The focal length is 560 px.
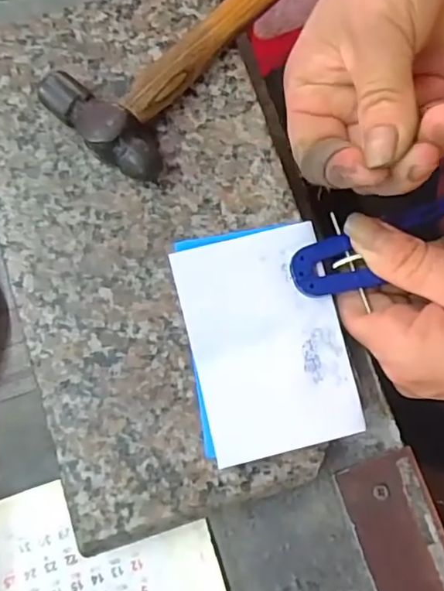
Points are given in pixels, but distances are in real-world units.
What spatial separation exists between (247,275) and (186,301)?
29 millimetres

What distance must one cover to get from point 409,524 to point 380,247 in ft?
0.404

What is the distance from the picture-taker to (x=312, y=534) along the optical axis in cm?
25.1

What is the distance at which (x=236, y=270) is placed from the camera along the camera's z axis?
0.814ft

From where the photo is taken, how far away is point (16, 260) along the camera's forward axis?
0.837 ft

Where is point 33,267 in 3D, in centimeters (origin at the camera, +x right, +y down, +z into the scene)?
(-8.3, -1.3, 25.5)

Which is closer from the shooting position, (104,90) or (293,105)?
(293,105)

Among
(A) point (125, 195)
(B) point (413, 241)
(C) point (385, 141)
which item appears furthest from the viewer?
(A) point (125, 195)

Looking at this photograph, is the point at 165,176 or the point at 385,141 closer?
the point at 385,141

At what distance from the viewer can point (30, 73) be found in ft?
0.893

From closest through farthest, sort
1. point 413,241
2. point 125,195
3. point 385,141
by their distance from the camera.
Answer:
point 385,141
point 413,241
point 125,195

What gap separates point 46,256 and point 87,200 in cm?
3.1

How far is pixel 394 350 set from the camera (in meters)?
0.225

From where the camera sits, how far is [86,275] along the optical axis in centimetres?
25.3

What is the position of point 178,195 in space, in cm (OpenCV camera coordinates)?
(-2.0, -4.6, 25.8)

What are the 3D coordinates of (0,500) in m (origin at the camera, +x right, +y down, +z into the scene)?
(-0.098, 0.090, 0.258)

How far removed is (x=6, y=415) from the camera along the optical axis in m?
0.268

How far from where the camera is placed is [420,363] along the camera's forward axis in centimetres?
21.9

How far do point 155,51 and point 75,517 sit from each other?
213mm

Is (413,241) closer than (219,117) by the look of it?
Yes

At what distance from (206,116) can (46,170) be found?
0.078m

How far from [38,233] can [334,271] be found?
13.3 cm

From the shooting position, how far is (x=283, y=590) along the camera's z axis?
249mm
